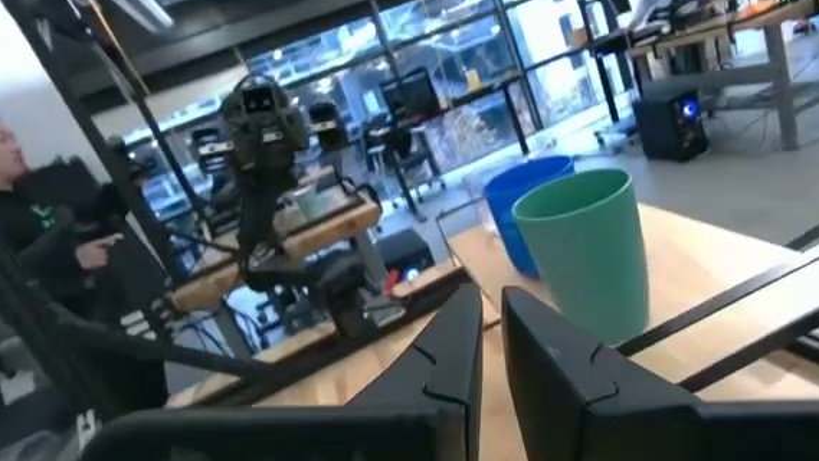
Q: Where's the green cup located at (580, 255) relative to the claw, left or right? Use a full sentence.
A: In this image, the green cup located at (580, 255) sits on the gripper's right.
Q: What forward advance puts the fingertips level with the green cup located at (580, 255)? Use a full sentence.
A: Looking down the gripper's axis, the fingertips are behind the green cup located at (580, 255) by 0.157 meters.
